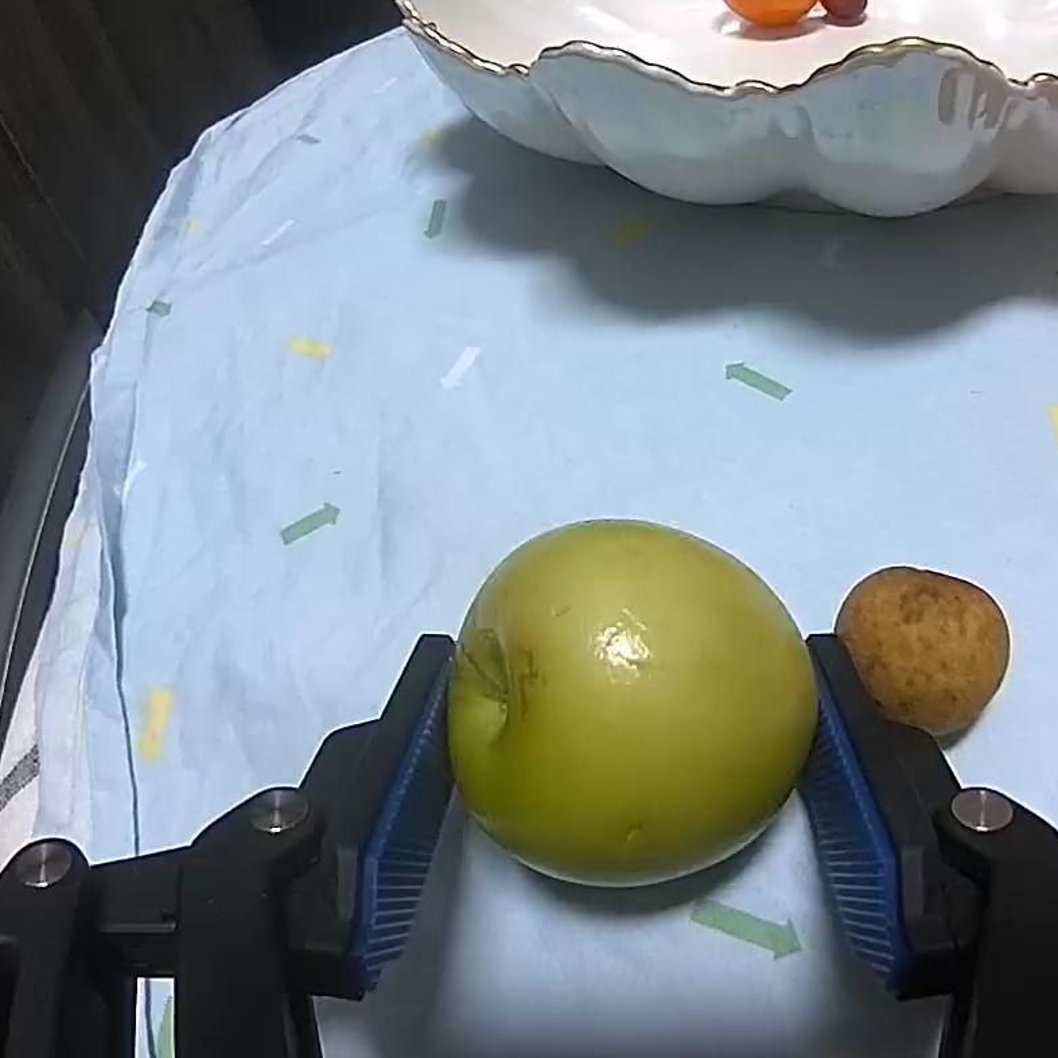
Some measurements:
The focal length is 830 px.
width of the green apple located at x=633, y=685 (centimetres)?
4 centimetres

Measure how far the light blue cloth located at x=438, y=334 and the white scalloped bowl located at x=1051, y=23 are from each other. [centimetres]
25 centimetres

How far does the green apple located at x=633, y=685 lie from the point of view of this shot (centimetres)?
8 centimetres

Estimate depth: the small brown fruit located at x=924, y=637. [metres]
0.11 metres

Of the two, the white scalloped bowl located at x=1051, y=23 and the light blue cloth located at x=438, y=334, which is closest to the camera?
the light blue cloth

